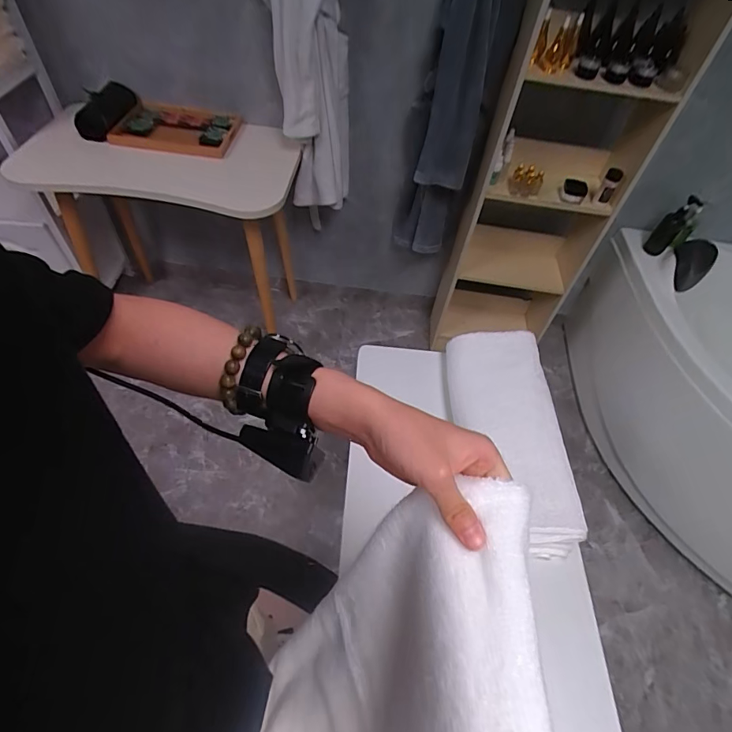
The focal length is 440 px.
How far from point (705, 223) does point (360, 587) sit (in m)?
1.901

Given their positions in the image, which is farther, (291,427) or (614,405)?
(614,405)

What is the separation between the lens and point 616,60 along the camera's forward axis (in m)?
1.081

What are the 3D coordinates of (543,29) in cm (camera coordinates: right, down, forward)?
(39.7, -75.4, 98.8)

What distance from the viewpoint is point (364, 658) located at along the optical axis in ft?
1.370

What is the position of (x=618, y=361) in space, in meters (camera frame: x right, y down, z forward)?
(0.997, -0.017, 1.743)

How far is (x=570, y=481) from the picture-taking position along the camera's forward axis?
2.408ft

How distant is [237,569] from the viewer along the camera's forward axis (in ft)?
4.500

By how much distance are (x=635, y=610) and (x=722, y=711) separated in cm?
30.7

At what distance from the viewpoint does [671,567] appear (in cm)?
146.7

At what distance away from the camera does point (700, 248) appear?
59.76 inches

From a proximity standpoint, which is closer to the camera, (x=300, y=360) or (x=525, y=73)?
(x=300, y=360)

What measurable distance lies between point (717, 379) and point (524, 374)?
5.146 ft

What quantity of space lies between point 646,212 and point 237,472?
5.728 feet

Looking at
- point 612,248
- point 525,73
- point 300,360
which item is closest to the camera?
point 300,360

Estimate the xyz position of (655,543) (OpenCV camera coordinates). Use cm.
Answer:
(99.4, 60.9, 151.5)

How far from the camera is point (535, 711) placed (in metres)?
0.259

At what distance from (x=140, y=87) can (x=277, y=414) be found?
1.791 meters

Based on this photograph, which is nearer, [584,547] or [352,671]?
[352,671]

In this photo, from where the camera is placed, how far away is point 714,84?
1.200m

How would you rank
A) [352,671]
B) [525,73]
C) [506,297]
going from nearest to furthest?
1. [352,671]
2. [525,73]
3. [506,297]

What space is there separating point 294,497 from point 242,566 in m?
0.266

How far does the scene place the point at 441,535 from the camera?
31.8 centimetres
